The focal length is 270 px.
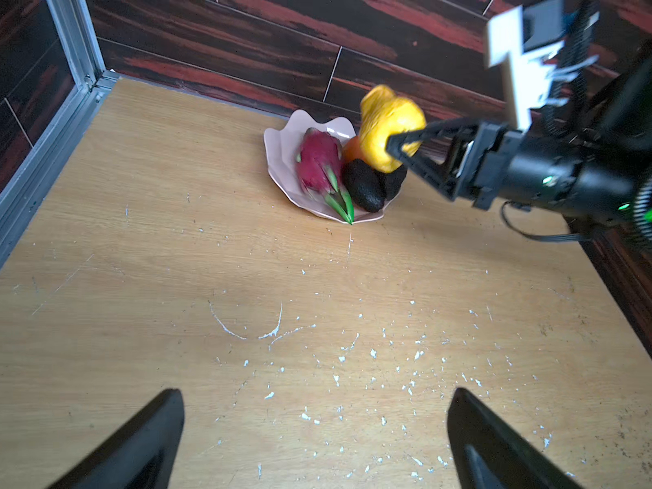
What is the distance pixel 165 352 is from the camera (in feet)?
1.00

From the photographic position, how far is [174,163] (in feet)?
1.45

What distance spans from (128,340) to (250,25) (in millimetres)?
509

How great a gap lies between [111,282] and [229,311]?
14.8 centimetres

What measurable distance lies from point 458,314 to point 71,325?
1.799ft

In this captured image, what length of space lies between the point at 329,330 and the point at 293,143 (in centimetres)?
30.6

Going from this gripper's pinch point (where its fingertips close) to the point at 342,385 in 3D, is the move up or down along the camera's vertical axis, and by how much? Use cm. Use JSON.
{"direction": "down", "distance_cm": 12.1}

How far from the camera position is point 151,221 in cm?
37.7

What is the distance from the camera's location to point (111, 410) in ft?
0.86

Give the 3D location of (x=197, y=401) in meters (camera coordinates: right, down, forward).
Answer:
(-0.143, 0.163, 0.292)

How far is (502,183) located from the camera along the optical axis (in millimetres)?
242

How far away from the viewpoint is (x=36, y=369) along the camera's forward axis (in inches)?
10.06

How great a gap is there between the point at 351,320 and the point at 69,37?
64.0 cm

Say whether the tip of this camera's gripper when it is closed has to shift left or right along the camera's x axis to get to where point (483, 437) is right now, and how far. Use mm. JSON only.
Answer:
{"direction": "right", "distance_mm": 49}

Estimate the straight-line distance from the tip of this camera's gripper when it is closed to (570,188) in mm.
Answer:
259

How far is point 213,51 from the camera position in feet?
1.64

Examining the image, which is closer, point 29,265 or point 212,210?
point 29,265

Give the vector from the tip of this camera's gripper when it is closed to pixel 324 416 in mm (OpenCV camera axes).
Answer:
(4, 145, 237)

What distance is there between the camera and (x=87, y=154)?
39.6 centimetres

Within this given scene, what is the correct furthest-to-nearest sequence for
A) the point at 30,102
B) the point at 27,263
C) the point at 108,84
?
the point at 108,84 > the point at 30,102 > the point at 27,263

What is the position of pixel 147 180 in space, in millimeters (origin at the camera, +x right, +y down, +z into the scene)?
(-279, -94, 407)

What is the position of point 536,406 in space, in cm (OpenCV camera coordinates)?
(32.5, 23.6, 44.9)

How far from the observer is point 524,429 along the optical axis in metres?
0.42

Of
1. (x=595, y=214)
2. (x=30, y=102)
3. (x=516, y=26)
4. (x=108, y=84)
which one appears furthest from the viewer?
(x=108, y=84)

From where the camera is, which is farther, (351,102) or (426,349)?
(351,102)

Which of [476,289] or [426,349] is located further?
[476,289]

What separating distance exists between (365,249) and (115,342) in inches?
14.79
